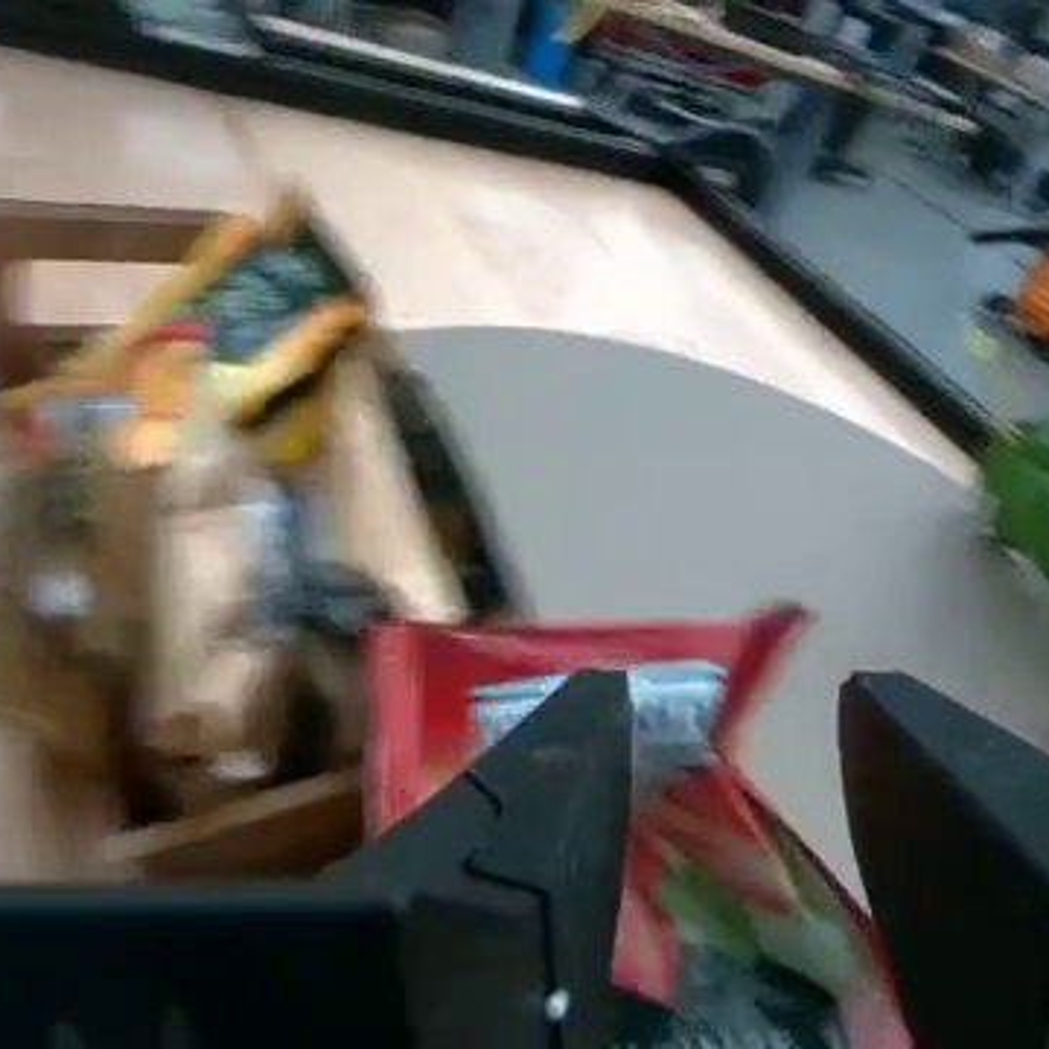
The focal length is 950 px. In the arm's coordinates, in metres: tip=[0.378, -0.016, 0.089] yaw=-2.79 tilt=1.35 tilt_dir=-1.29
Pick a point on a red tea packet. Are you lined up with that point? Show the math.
Red tea packet: at (686, 820)
Spot straight below the gripper: (703, 751)
Offset right in the image ≈ 0.003 m
Offset up in the image ≈ 0.000 m
Image right, in the arm's axes = (cos(yaw), sin(yaw)) = (cos(-2.79), sin(-2.79)) = (-0.939, -0.344)
Image up, in the arm's axes = (-sin(yaw), cos(yaw)) = (0.344, -0.939)
Move = offset right · image right + offset up · image up = 0.003 · (-0.939, -0.344) + 0.000 · (0.344, -0.939) = (-0.003, -0.001) m
Goal = tip + move = (0.378, -0.016) + (-0.003, -0.001) = (0.375, -0.017) m
Distance to move = √((-0.003)² + (-0.001)²) = 0.003 m
Lined up (within 0.02 m)? 0.003 < 0.02, so yes
